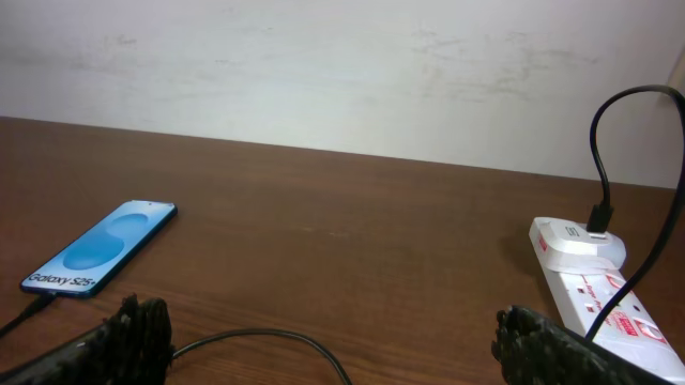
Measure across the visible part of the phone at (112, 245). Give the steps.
Physical size ~ 15.6 cm
Edge pixels: (51, 292), (167, 203)
Size in pixels = sqrt((167 - 51)**2 + (292 - 203)**2) = 146 px
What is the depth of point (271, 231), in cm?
42.0
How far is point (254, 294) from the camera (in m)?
0.330
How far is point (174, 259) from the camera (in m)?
0.370
